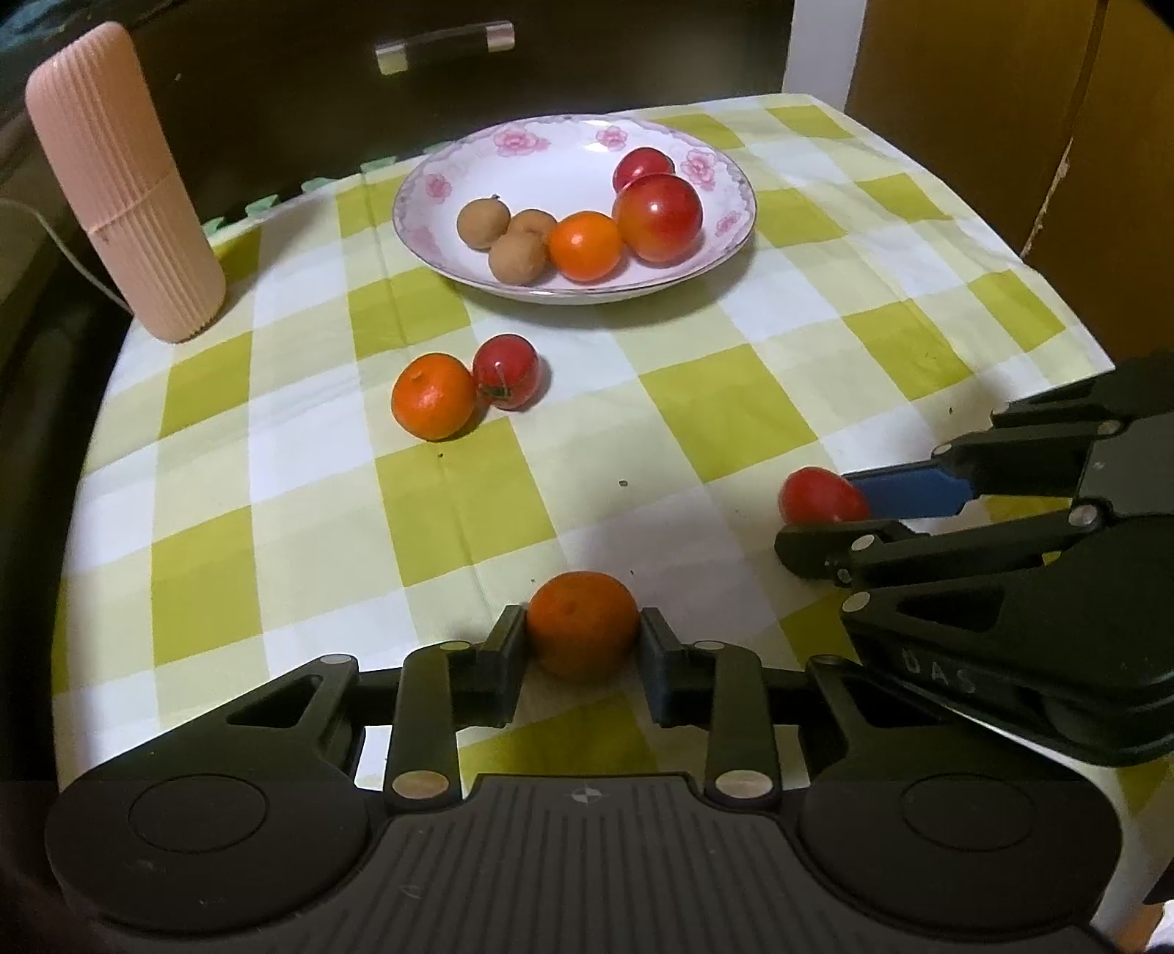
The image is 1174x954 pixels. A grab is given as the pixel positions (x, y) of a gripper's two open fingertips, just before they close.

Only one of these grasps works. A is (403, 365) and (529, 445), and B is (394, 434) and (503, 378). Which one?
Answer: A

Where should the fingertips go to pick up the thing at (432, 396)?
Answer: [[377, 409], [565, 390]]

